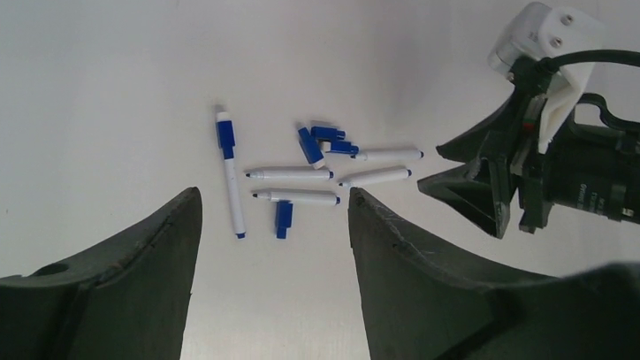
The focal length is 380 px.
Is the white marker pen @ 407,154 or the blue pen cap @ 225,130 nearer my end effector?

blue pen cap

